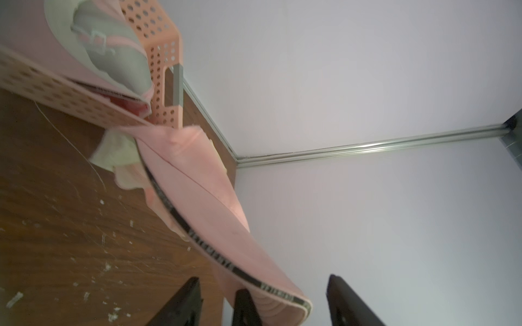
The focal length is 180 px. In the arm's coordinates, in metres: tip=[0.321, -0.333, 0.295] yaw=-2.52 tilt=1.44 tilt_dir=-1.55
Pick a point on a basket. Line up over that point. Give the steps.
Basket: pixel (156, 25)
Where the gripper would land: left of the image
Offset right in the image ≈ 0.015 m
Offset up in the image ≈ 0.375 m
Image right, in the arm's axes = (cos(yaw), sin(yaw)) = (cos(-2.52), sin(-2.52)) = (-0.813, -0.582)
Image up, in the arm's axes = (-sin(yaw), cos(yaw)) = (0.582, -0.813)
Move = offset right × image right + offset up × image up = 0.015 × (-0.813, -0.582) + 0.375 × (0.582, -0.813) = (0.206, -0.314) m
New position = tip + move = (0.321, -0.333) + (0.206, -0.314) = (0.527, -0.647) m
Length of the move = √(0.206² + (-0.314)²) = 0.376 m
Lined up before the move (within 0.02 m)? 0.376 ≥ 0.02, so no
